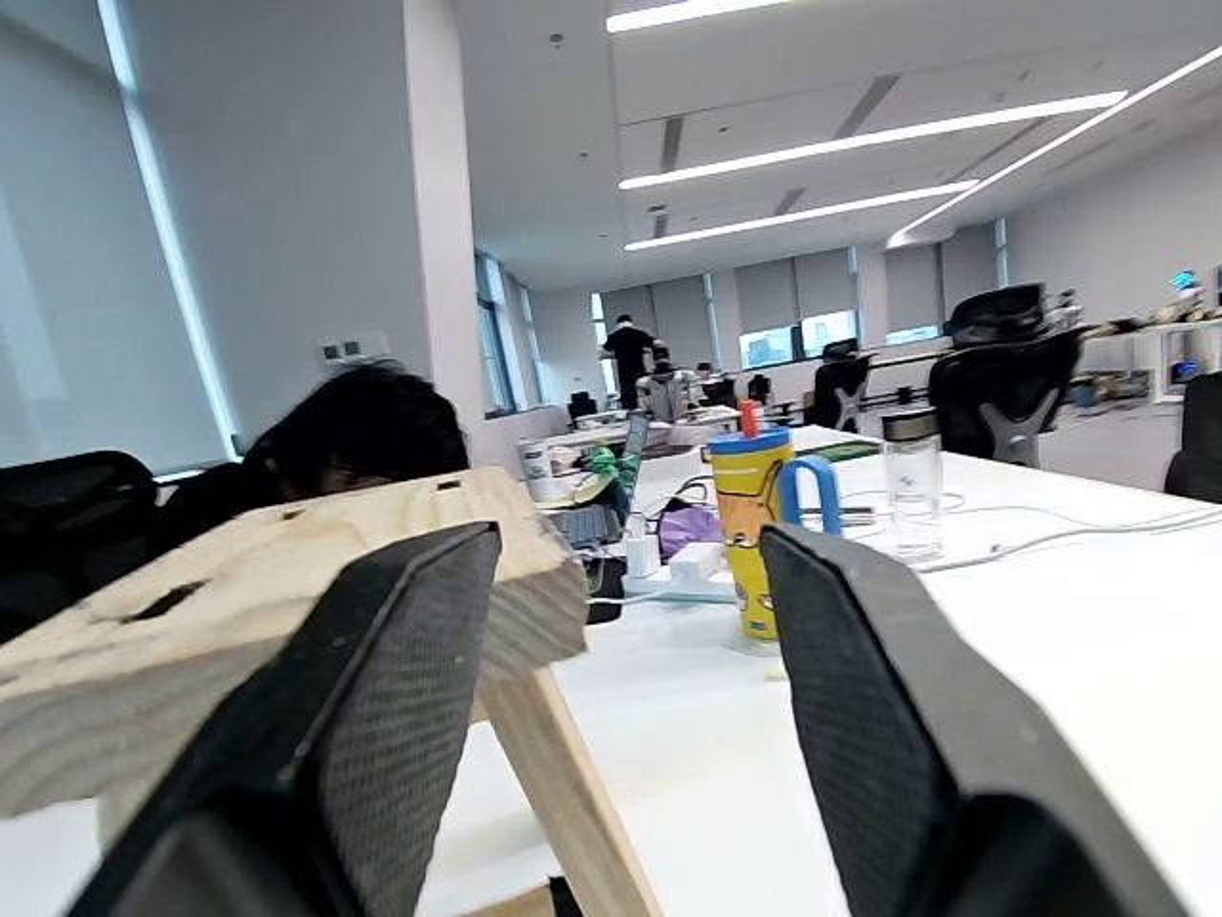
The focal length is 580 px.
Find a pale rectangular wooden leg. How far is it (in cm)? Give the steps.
Location: (527, 711)
Edge pixels: (537, 817), (602, 786)
Size in the image = √((602 − 537)² + (817 − 786)²) = 72 px
Physical size ≈ 1.9 cm
Distance = focal length × physical size / size in the image = 580 × 1.9 / 72 = 15.3 cm
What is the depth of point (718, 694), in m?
0.50
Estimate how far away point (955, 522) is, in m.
0.82
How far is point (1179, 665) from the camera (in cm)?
42.5
